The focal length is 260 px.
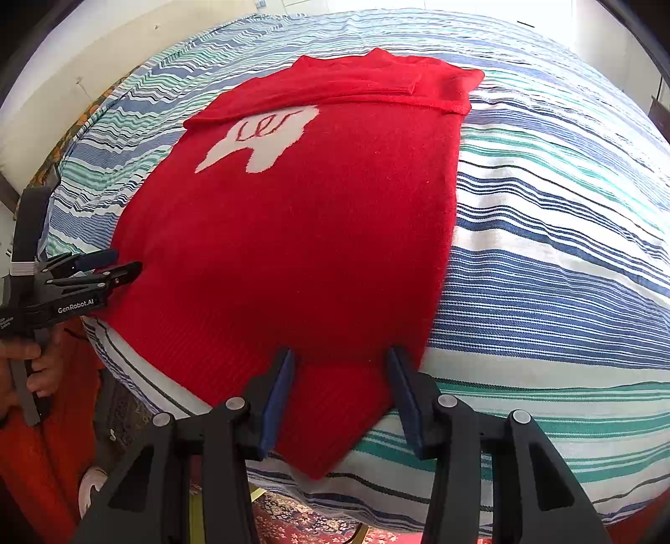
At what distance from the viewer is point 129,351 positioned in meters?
0.129

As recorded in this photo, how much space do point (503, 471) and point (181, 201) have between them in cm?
26.4

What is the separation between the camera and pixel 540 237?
10.8cm

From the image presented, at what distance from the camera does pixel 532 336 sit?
0.286 ft

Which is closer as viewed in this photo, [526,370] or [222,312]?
[526,370]

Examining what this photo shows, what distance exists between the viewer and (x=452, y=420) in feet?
0.212

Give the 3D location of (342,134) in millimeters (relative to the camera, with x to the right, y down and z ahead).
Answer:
(3, -116, 173)

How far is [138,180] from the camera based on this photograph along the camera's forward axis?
0.865 feet

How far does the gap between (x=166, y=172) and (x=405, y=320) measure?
298mm

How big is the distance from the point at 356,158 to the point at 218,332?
5.32 inches

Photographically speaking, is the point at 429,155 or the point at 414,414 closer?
the point at 414,414

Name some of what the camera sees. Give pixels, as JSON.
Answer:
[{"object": "patterned carpet", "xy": [292, 519]}]

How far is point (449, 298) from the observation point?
105 millimetres

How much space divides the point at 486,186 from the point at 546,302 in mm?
80

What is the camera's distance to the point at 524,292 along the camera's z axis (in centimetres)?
9.8

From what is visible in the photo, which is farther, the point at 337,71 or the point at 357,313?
the point at 337,71

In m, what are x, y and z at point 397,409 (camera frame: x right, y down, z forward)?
(0.023, 0.048, 0.093)

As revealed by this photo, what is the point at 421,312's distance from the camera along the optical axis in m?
0.105
